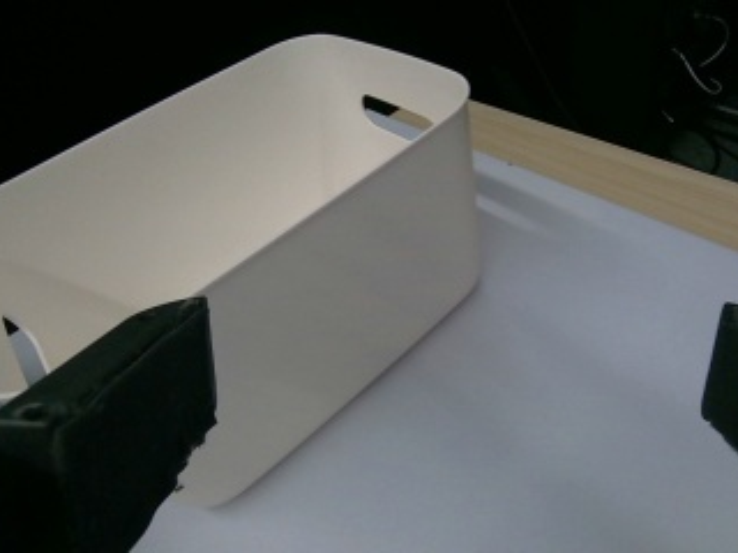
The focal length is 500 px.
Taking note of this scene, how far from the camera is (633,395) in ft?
0.896

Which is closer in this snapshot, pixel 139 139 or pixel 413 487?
pixel 413 487

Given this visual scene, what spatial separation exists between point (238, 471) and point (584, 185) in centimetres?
35.3

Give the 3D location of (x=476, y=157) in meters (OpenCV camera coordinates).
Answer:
(0.099, -0.109, 0.454)

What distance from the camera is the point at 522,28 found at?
1233 millimetres

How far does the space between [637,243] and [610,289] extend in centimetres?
4.8

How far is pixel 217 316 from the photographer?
0.690 ft

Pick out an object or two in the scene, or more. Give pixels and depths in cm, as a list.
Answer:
- wooden strip (706,213): 37.2 cm
- bin (300,231): 21.5 cm

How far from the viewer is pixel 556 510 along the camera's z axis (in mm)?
246

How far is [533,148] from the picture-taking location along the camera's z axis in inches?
18.84

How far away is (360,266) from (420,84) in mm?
125

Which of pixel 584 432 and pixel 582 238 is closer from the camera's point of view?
pixel 584 432

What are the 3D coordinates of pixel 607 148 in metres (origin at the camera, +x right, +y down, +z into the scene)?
(0.223, -0.120, 0.451)

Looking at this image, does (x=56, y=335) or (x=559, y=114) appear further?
(x=559, y=114)

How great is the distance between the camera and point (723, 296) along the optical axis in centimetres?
29.8

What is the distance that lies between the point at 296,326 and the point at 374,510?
11.3 cm

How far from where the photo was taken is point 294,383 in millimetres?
263

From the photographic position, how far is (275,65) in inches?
14.18
